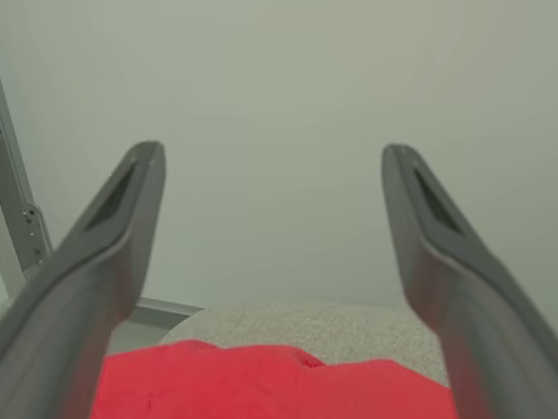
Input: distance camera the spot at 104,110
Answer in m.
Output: Around 0.722 meters.
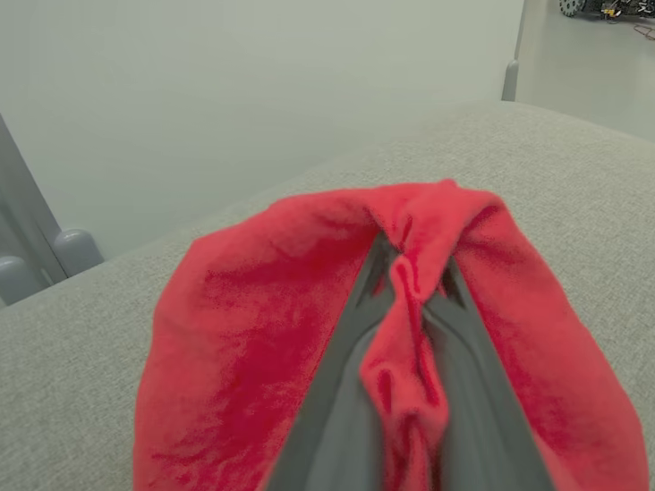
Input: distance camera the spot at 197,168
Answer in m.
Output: Around 0.615 meters.
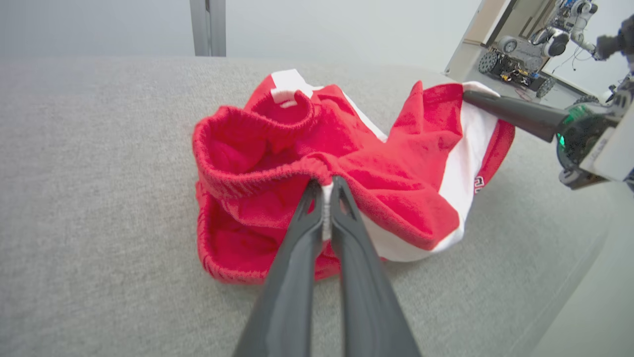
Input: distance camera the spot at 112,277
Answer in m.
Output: Around 0.124 meters.
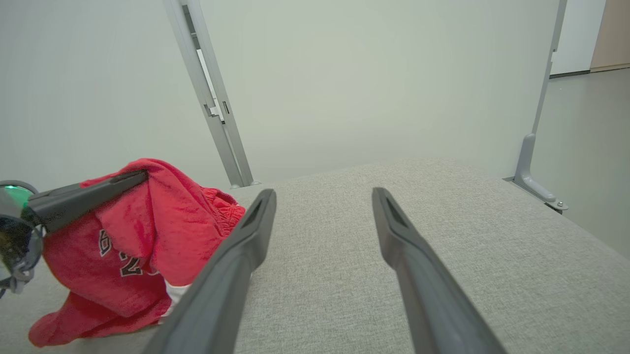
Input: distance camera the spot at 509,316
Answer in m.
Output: Around 0.188 meters.
